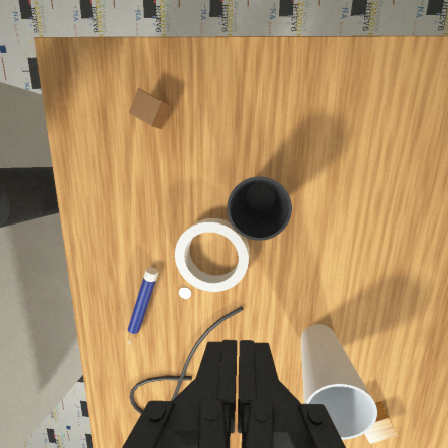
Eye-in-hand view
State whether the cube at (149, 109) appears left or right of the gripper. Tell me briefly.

Confirmed: left.

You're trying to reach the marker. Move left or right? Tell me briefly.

left

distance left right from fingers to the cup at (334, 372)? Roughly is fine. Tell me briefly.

11cm right.

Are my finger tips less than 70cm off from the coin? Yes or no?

yes

